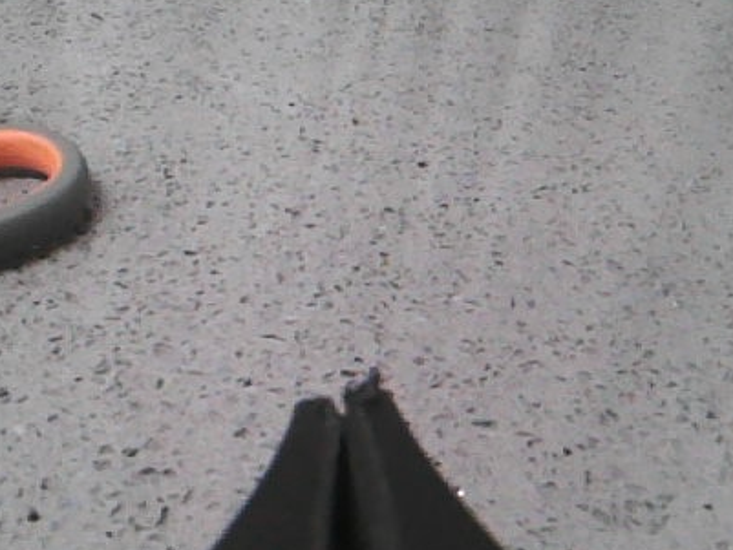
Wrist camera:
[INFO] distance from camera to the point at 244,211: 8.6 inches.
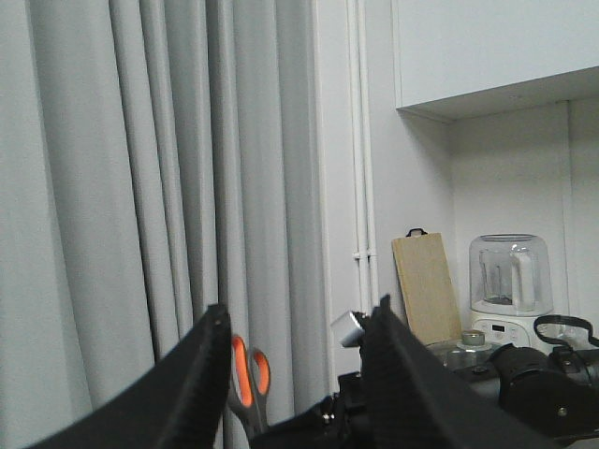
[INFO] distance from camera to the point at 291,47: 40.2 inches.
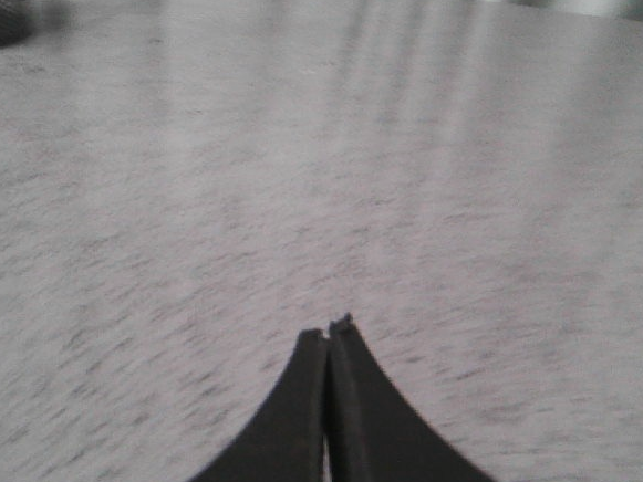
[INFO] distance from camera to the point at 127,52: 14.4 inches.
